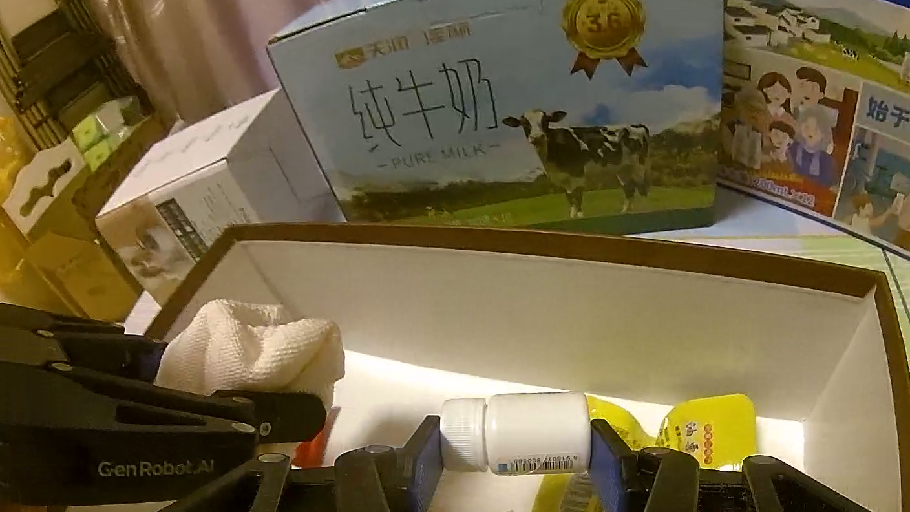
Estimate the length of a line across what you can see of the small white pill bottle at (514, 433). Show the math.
Physical size ≈ 2.3 cm
Edges: (513, 393), (516, 474)
Apparent size = sqrt((516 - 513)^2 + (474 - 393)^2) = 81 px
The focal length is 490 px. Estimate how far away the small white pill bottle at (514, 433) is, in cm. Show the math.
Distance from the camera = focal length * physical size / apparent size = 490 * 2.3 / 81 = 13.9 cm
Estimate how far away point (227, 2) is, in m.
0.999
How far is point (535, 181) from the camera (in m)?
0.315
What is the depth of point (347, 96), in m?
0.266
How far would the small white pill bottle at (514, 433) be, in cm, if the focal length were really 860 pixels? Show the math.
Distance from the camera = focal length * physical size / apparent size = 860 * 2.3 / 81 = 24.4 cm
